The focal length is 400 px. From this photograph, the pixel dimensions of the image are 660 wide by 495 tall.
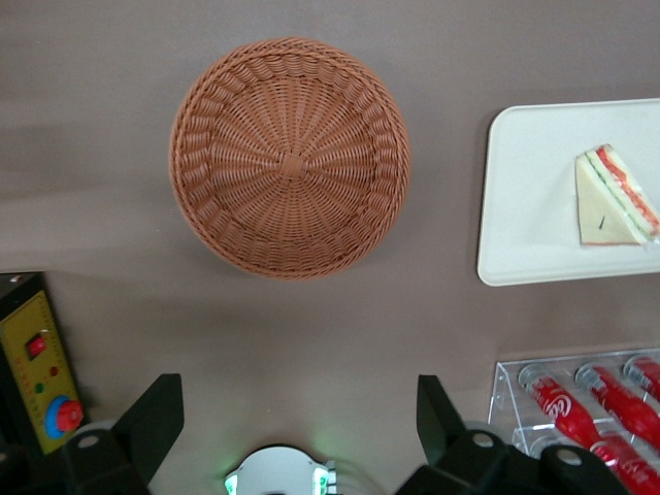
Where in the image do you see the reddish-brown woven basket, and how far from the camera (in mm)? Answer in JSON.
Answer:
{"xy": [290, 157], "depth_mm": 524}

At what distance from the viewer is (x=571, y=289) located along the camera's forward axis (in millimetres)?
650

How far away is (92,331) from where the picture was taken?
605 millimetres

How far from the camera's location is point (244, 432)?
70.3cm

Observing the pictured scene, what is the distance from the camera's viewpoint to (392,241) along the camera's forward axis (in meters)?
0.593

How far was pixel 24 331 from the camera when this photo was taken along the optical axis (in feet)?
1.677

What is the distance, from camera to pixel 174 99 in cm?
49.7

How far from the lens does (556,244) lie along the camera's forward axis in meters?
0.617

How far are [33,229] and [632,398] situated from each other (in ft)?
2.963

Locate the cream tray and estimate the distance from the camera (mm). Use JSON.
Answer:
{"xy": [525, 206], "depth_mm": 589}

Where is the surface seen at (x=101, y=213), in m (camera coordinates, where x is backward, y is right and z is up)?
(-0.542, -0.315, 0.053)

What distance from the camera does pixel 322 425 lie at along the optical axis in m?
0.712

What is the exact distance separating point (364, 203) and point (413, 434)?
45.9 centimetres

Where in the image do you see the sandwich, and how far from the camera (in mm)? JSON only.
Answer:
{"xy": [611, 198], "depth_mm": 549}

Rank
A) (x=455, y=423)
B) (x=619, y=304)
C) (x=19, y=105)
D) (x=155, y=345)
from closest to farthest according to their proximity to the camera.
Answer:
1. (x=455, y=423)
2. (x=19, y=105)
3. (x=155, y=345)
4. (x=619, y=304)

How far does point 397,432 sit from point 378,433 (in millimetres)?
35

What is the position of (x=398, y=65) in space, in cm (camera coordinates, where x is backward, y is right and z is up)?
(-50.5, 8.3, 23.8)

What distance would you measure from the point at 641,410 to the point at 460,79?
54.1cm

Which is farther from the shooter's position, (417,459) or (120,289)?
(417,459)

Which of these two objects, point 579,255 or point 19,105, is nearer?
point 19,105
